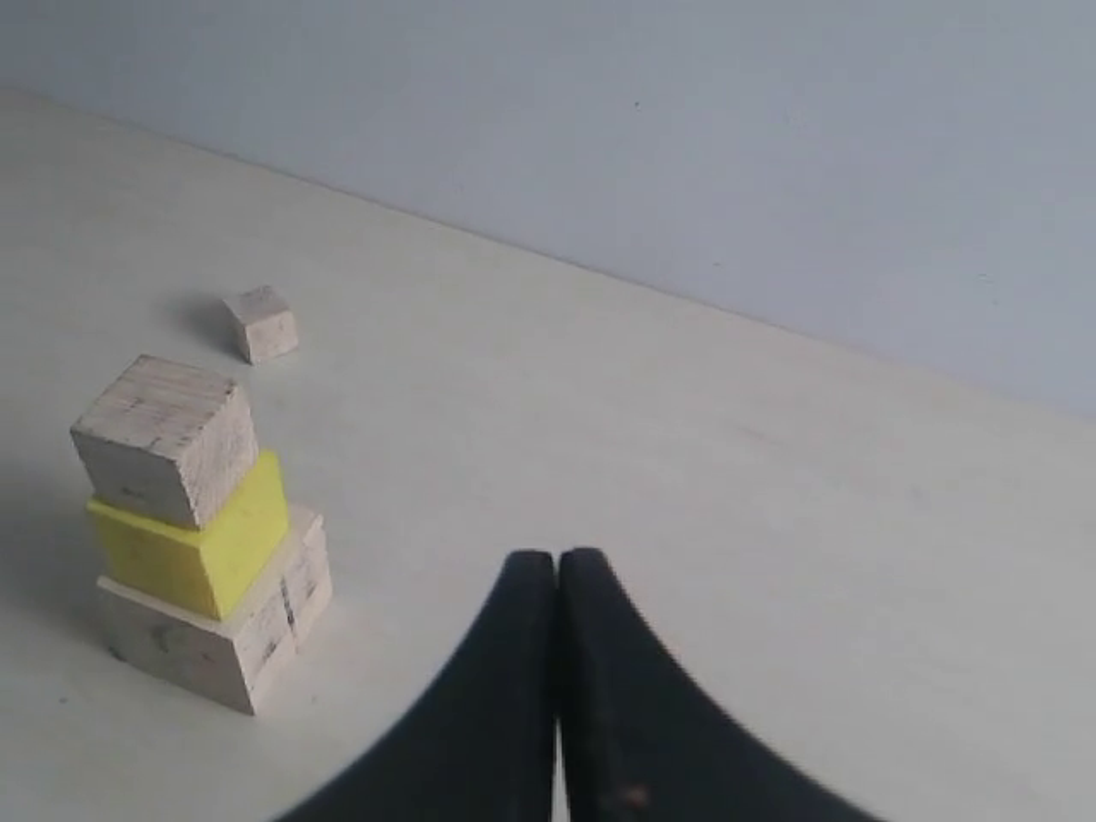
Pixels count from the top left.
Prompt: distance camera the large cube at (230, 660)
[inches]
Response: 16.3 inches

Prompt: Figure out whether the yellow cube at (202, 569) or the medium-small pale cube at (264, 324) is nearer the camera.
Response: the yellow cube

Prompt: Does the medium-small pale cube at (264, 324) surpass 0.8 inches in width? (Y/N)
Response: Y

